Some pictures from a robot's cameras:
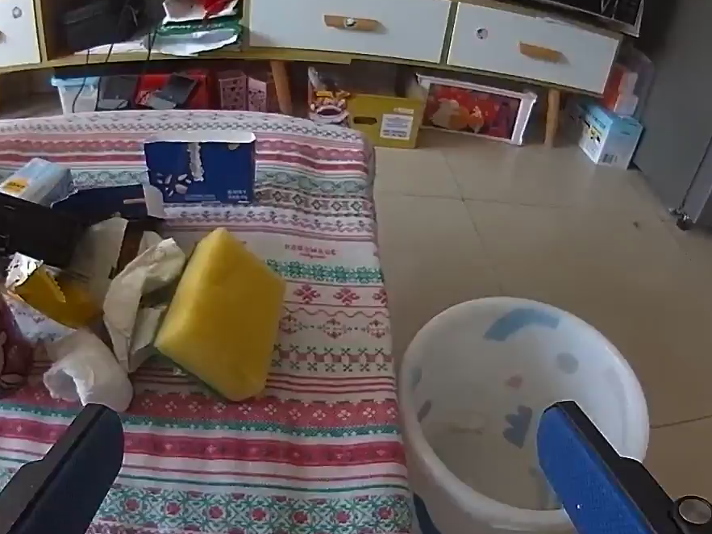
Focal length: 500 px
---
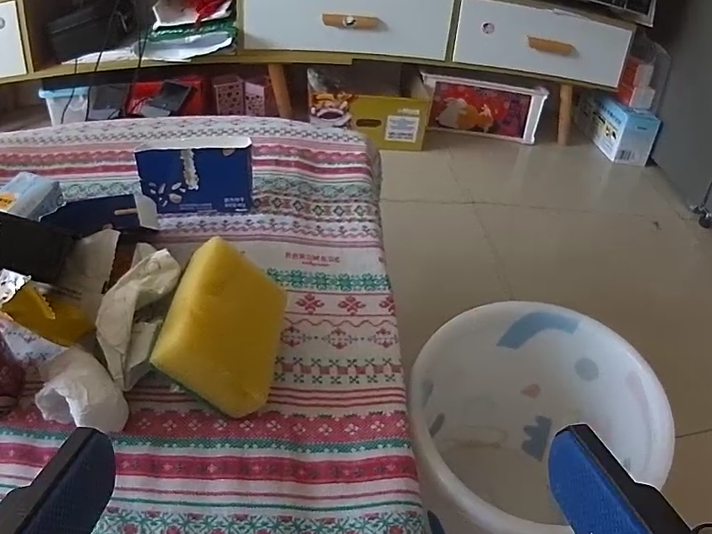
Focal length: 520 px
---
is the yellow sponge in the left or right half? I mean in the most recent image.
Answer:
left
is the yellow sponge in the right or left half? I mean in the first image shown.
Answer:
left
